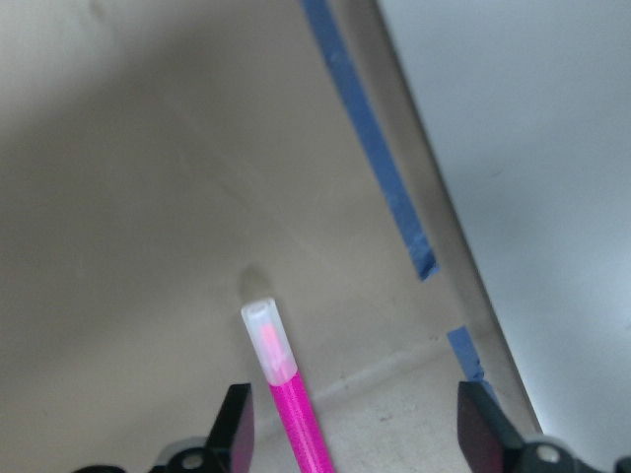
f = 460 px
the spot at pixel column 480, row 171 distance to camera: 190 millimetres
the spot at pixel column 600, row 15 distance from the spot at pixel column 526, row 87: 38 millimetres
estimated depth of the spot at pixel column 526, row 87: 182 millimetres
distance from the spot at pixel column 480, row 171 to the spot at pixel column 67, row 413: 218 millimetres
